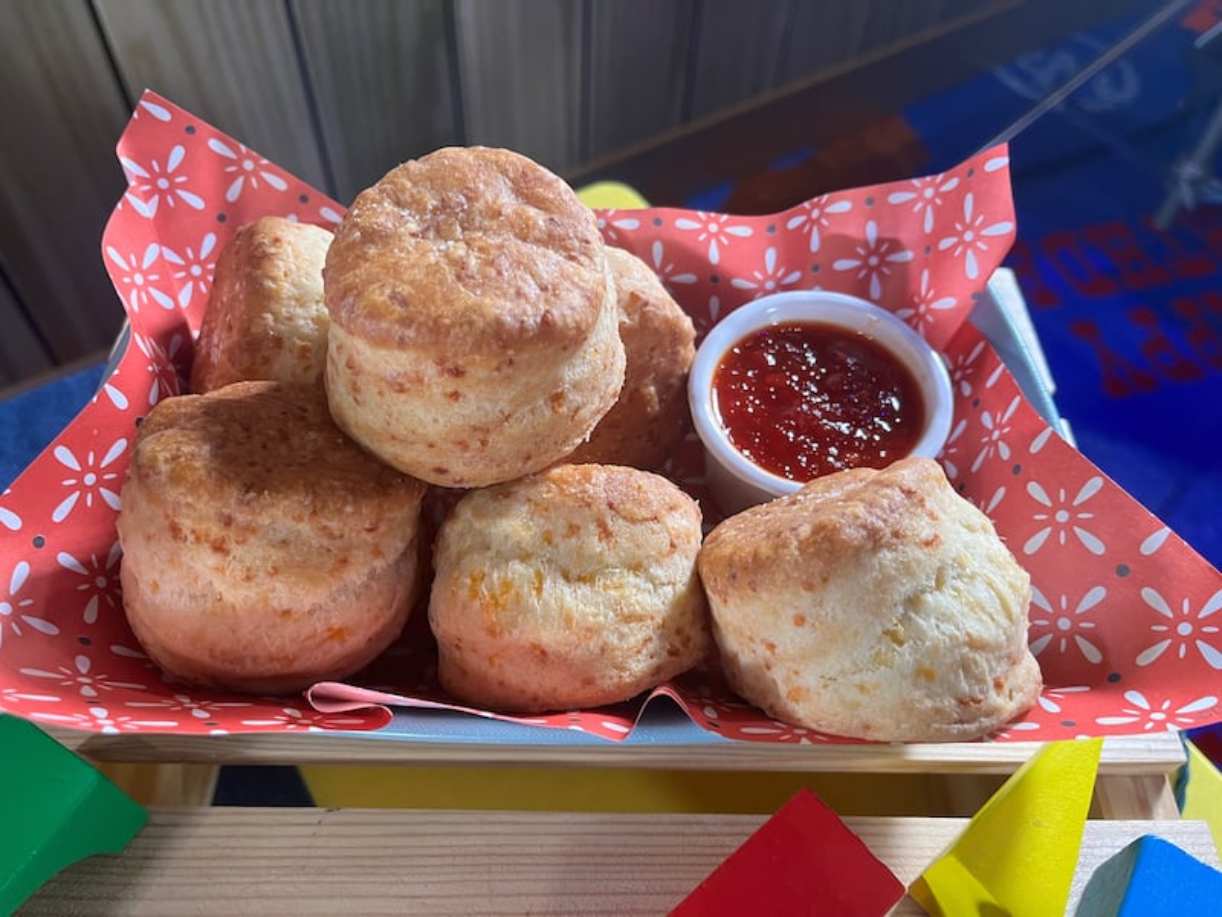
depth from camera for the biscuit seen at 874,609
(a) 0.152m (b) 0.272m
b

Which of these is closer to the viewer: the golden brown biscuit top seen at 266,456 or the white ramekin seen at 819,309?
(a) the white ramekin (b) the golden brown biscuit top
b

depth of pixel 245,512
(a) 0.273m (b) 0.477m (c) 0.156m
a

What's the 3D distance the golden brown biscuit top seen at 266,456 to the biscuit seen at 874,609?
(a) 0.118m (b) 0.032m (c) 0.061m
a

